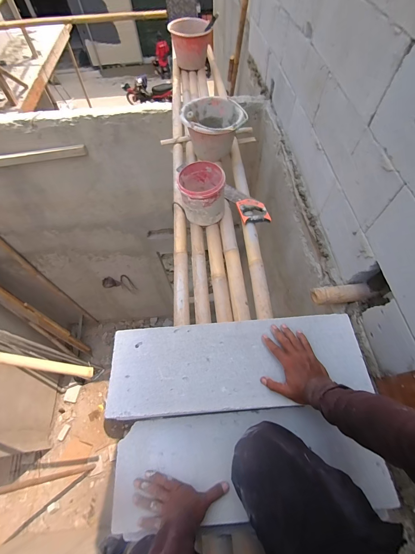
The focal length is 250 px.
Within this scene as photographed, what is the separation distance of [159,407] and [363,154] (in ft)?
2.97

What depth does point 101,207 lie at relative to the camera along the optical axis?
7.300 ft

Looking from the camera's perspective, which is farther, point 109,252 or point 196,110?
point 109,252

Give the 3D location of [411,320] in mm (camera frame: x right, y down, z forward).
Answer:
(512, 110, 634)

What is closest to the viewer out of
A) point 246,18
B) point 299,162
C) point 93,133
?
point 299,162

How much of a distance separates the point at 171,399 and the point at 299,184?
1073 mm

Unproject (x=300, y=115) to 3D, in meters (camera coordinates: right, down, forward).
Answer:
(0.435, -0.755, 1.186)

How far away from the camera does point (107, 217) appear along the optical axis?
2.33 meters

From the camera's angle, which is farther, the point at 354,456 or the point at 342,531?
the point at 354,456

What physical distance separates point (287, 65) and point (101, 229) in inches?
78.17

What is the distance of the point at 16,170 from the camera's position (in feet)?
6.32

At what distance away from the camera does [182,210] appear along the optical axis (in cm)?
114.9

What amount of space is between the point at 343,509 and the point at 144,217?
2.29 metres

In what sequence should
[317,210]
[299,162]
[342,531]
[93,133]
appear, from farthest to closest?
[93,133]
[299,162]
[317,210]
[342,531]

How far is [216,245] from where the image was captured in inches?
41.71

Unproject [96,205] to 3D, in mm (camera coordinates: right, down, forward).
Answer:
(-969, -626, 2215)

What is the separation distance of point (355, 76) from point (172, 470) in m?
1.18

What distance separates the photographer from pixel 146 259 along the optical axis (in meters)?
2.88

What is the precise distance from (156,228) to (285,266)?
4.698 ft

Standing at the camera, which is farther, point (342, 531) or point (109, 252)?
point (109, 252)

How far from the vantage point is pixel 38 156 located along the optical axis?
1.79 m

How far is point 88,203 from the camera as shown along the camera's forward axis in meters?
2.20

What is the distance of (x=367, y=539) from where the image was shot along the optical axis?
0.36 meters
